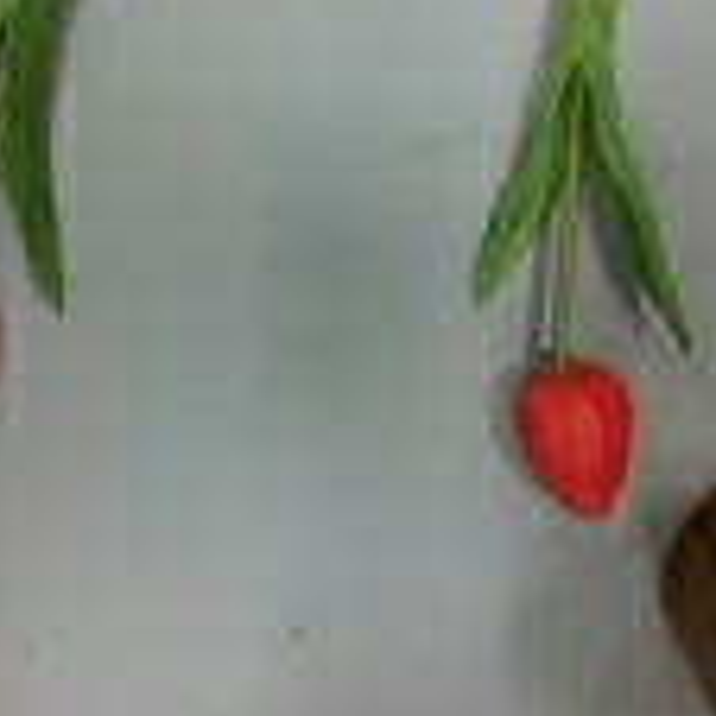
### I'd like the distance from the camera to the spot at pixel x=700, y=142. A rough figure will do. Write numbers in words.
Twenty-seven centimetres.

### For this image, determine the depth of the spot at pixel x=503, y=636. A rough figure will do. Write numbers in words.
Thirty-two centimetres.

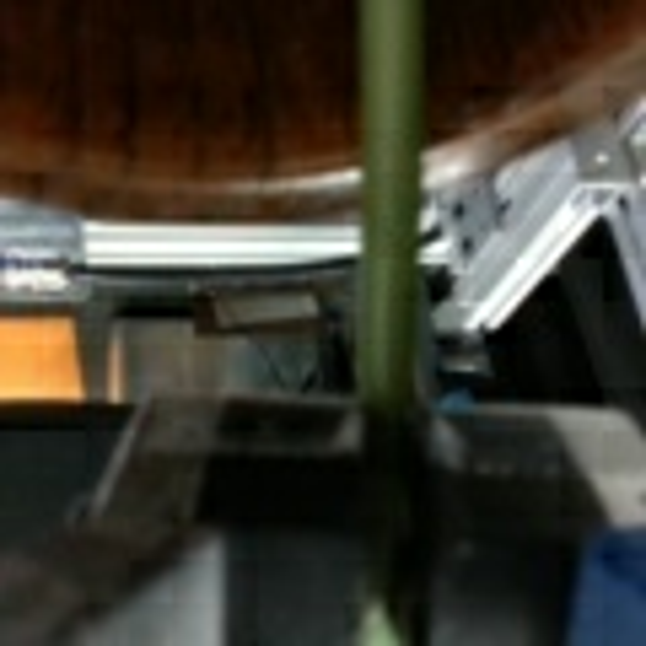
### I'd like the distance from the camera to the spot at pixel x=153, y=45. A rough figure will do. Write numbers in words.
Eight centimetres.

### For this image, determine the depth of the spot at pixel x=460, y=158. A rough figure will do. Write numbers in words.
Seven centimetres.

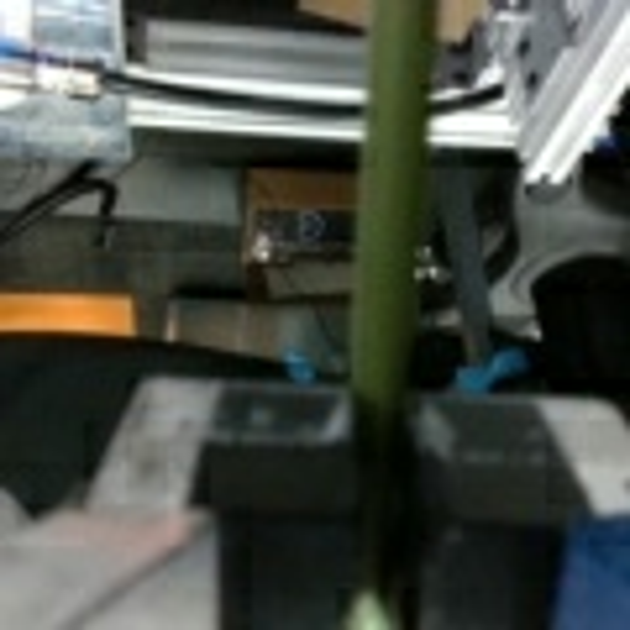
### I'd like the distance from the camera to the spot at pixel x=186, y=354. A rough figure will do. Write numbers in words.
One hundred two centimetres.

### For this image, determine the depth of the spot at pixel x=228, y=307. A rough figure will do. Write numbers in words.
Two hundred fourteen centimetres.

